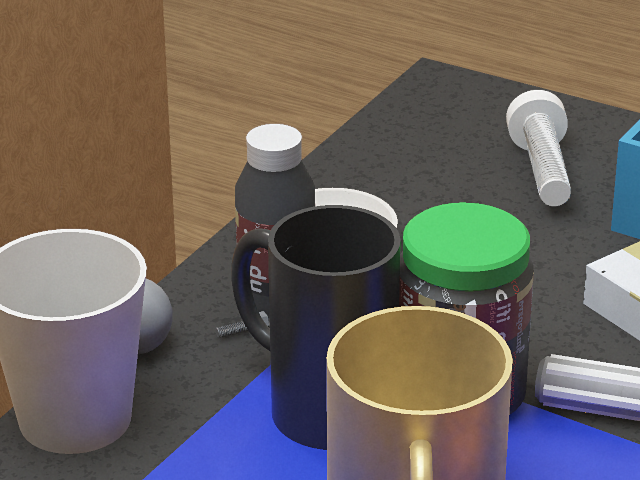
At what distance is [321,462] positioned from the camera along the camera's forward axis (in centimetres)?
101.1

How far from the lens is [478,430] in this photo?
89.9cm

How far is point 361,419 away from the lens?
89.7cm

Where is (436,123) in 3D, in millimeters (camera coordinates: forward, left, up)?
(1312, -77, 77)

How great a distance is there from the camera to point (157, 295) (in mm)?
1075

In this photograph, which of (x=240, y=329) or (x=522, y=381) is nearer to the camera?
(x=522, y=381)

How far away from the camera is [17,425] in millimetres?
1039

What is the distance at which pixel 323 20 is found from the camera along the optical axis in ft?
10.39

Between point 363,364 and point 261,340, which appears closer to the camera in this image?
point 363,364

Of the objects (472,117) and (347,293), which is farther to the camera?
(472,117)

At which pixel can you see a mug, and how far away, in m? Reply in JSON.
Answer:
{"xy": [314, 301], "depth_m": 0.972}

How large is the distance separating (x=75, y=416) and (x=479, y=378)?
0.21 meters

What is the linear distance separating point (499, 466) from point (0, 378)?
612 millimetres

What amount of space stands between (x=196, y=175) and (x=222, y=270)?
1.60 metres

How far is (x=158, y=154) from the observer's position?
1.56 metres

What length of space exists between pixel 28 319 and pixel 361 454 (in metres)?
0.18

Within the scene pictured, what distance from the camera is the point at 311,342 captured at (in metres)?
0.99

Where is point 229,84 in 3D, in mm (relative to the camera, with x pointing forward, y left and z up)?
(2986, 136, 234)
